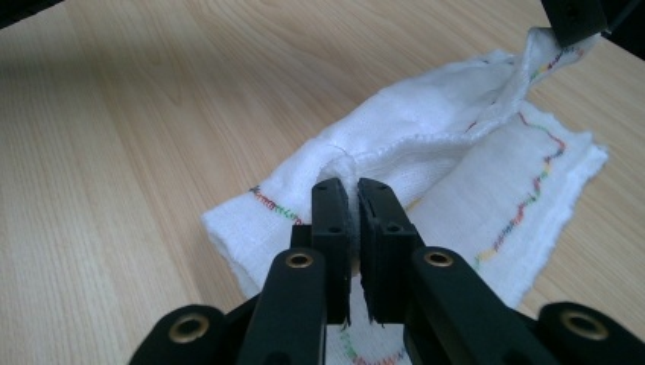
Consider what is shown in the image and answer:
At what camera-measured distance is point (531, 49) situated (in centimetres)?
20.0

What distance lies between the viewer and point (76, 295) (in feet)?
0.49

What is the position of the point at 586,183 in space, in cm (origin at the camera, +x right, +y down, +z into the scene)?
(19.6, 0.1, 24.3)

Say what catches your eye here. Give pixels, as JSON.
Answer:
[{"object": "cloth", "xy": [426, 152]}]

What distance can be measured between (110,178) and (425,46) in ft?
0.95

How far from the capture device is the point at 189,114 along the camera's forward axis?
22.5cm

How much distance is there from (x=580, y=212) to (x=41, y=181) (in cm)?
33.5

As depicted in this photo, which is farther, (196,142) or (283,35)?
(283,35)

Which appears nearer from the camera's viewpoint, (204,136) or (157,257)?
(157,257)

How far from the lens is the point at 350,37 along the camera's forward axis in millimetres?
311

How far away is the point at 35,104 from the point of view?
0.692 feet

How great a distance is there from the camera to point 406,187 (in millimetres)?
161

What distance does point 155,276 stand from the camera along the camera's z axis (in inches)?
6.30

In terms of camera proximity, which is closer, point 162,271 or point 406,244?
point 406,244

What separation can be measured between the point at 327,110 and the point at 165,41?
14.7 cm

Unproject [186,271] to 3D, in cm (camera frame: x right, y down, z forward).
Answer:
(-6.7, 4.4, 16.4)

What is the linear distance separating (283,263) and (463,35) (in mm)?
362

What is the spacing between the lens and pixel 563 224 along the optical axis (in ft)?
0.71
